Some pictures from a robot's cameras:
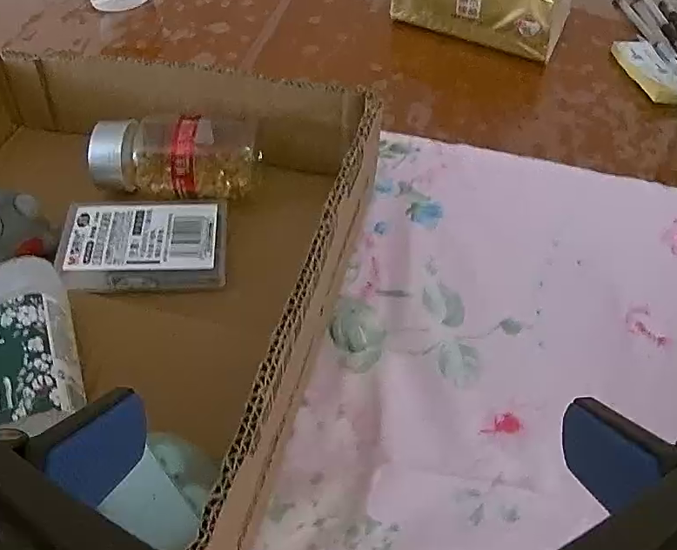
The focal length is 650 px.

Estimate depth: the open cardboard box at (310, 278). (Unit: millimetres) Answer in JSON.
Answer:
{"result_mm": 238}
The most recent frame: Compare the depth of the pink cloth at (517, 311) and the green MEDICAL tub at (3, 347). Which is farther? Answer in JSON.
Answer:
{"result": "pink cloth"}
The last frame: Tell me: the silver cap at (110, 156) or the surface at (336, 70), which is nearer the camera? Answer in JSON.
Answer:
{"result": "silver cap at (110, 156)"}
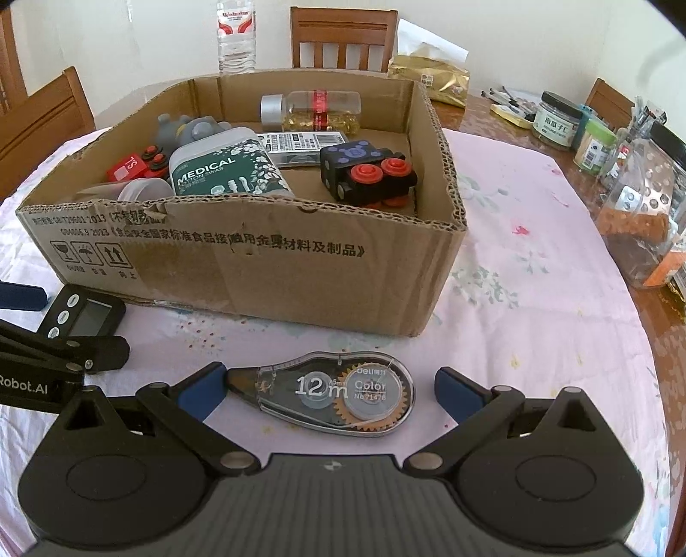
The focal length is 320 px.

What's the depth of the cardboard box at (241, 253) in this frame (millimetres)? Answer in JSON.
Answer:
{"result_mm": 123}
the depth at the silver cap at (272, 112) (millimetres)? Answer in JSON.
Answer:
{"result_mm": 246}
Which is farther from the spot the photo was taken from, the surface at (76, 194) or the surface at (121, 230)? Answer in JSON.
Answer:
{"result": "surface at (76, 194)"}
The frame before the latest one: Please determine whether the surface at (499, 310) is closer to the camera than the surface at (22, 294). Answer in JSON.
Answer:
{"result": false}
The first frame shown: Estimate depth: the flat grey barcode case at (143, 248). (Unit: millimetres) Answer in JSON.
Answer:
{"result_mm": 307}
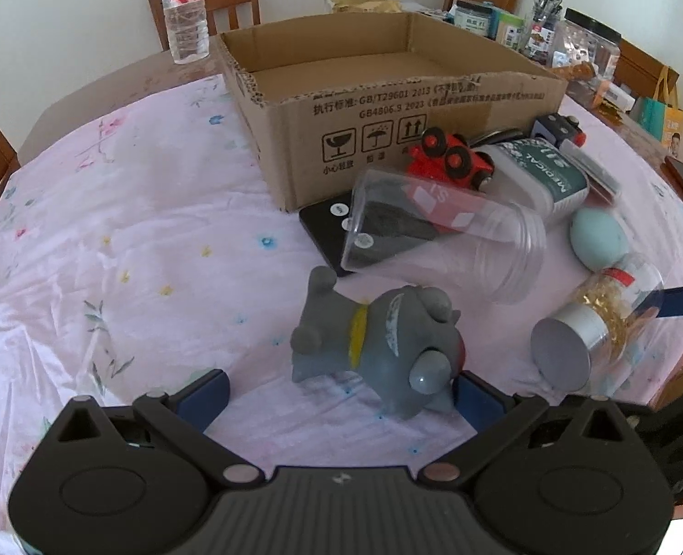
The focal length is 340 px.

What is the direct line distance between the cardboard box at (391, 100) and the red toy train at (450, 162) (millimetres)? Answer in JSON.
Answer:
{"result_mm": 47}
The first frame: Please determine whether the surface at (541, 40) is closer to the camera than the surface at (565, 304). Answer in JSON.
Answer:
{"result": false}
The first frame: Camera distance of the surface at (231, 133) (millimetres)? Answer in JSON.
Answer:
{"result_mm": 318}
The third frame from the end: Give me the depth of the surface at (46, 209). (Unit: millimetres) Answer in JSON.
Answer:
{"result_mm": 344}
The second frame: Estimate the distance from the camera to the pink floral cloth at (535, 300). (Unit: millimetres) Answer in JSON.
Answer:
{"result_mm": 179}
